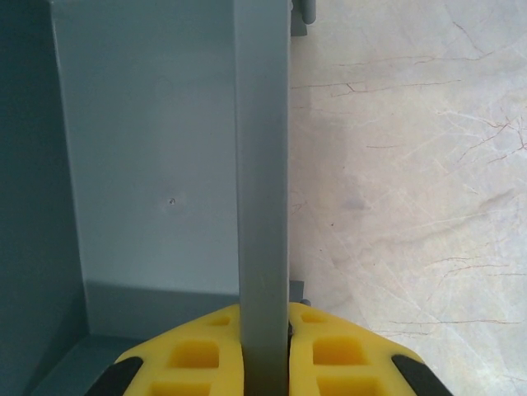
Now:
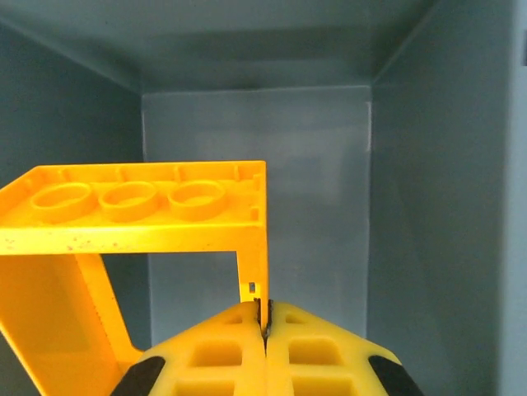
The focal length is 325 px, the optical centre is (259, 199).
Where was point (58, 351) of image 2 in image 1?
out of view
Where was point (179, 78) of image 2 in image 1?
out of view
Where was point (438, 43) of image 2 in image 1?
out of view
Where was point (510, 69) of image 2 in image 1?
out of view
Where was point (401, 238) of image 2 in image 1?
hidden
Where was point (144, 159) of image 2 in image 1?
[61, 76]
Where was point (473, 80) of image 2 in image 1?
out of view
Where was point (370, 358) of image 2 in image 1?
on the gripper
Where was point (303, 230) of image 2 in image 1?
[218, 145]
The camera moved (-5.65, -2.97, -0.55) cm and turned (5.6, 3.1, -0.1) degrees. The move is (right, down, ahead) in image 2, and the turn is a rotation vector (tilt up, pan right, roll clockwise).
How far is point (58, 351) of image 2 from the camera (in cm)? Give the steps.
In image 1: out of view, so can't triangulate
Depth ≈ 9.2 cm
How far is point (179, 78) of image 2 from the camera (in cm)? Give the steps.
In image 1: out of view, so can't triangulate
Depth ≈ 16.1 cm
